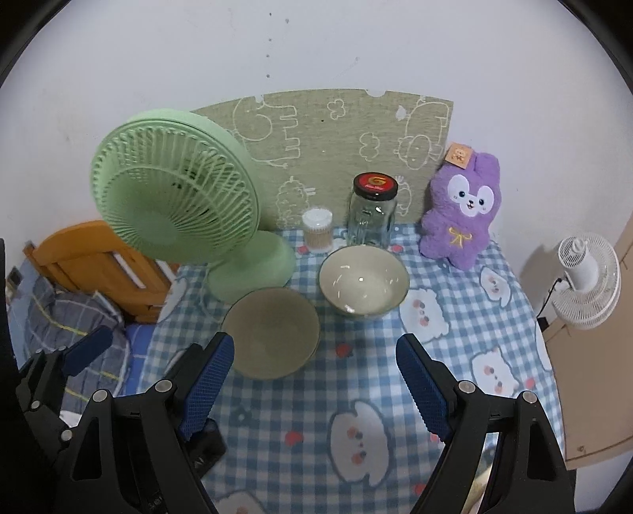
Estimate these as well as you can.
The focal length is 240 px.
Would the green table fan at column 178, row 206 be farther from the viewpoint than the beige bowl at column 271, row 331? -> No.
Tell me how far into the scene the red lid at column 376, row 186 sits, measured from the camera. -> Roughly 35.2 cm.
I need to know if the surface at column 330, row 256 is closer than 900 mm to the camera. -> Yes.
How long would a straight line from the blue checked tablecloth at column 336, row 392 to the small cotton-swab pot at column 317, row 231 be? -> Around 26.0 cm, point to point.
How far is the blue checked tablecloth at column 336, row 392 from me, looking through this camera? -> It's about 29.6 cm away.
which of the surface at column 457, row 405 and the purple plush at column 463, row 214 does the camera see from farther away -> My answer is the purple plush at column 463, row 214.
